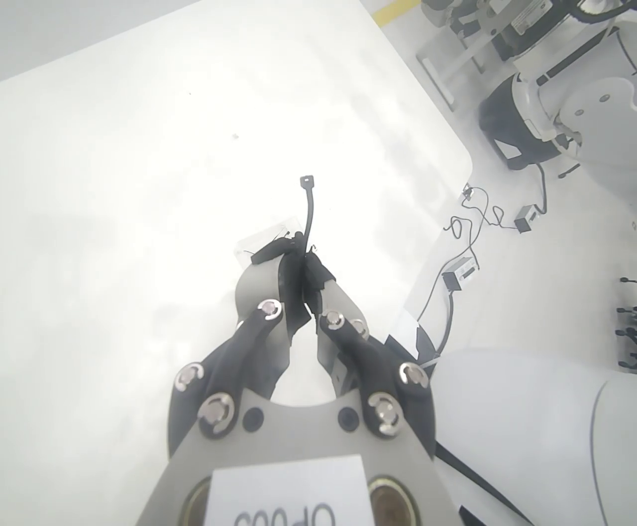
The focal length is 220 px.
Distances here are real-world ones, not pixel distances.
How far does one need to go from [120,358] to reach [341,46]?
2.138 feet

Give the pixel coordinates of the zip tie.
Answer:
[309,208]

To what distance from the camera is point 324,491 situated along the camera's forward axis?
0.154 ft

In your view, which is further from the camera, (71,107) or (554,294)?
(554,294)

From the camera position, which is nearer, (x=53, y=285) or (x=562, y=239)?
(x=53, y=285)

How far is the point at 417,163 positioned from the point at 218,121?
1.387 feet

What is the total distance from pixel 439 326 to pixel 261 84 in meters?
1.576

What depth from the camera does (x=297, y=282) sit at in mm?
121

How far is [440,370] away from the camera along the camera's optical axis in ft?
1.267

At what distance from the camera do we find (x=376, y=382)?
68mm

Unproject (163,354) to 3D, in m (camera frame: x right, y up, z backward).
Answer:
(-0.169, -0.110, -0.263)

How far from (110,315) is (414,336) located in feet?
2.916

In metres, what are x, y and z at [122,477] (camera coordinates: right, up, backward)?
(-0.192, -0.226, -0.232)

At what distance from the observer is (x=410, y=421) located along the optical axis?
2.47 inches

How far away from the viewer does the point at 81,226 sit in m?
0.253

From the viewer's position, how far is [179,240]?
28.9cm

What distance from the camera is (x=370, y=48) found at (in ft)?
1.614
